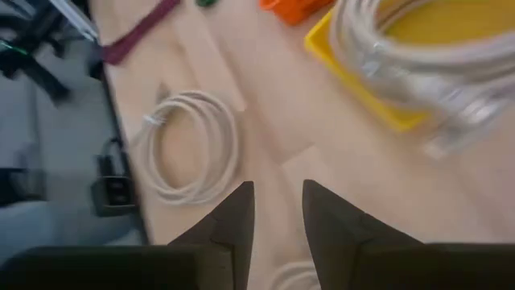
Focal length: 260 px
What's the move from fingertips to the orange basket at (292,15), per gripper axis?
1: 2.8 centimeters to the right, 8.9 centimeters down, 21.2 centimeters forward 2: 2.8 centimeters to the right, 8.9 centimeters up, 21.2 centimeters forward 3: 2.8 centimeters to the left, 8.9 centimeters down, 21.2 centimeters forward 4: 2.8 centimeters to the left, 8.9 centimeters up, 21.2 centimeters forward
2
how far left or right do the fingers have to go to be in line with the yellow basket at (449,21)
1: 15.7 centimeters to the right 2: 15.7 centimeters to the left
1
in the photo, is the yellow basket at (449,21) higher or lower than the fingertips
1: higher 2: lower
1
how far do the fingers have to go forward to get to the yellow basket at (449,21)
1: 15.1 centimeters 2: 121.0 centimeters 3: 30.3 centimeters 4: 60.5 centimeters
1
